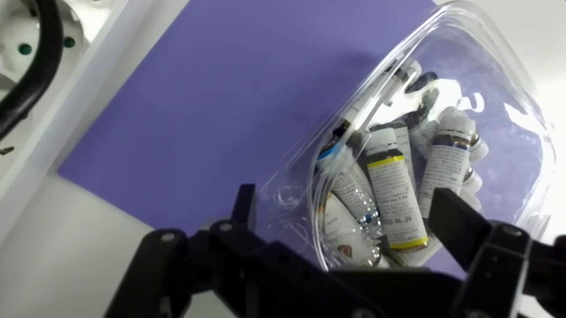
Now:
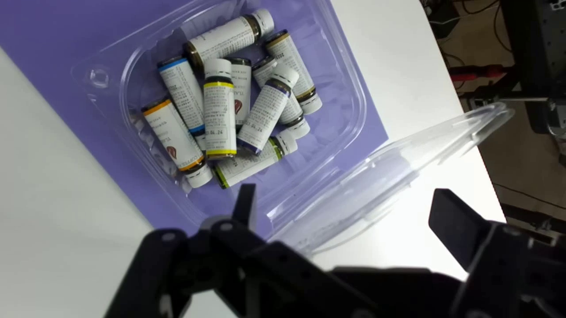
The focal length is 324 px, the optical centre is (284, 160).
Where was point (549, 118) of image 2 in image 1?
out of view
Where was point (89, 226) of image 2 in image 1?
out of view
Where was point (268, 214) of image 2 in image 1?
hidden
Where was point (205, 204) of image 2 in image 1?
hidden
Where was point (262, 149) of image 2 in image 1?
hidden
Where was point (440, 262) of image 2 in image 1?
out of view
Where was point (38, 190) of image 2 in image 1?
out of view
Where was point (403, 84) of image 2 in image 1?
[548, 65]
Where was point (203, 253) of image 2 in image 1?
on the gripper
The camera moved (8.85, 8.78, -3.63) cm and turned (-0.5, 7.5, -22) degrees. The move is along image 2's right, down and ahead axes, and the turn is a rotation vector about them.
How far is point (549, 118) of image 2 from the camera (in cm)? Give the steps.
In image 1: out of view, so can't triangulate
Estimated depth ≈ 45.9 cm
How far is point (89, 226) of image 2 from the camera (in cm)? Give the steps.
In image 1: out of view, so can't triangulate
Estimated depth ≈ 26.4 cm
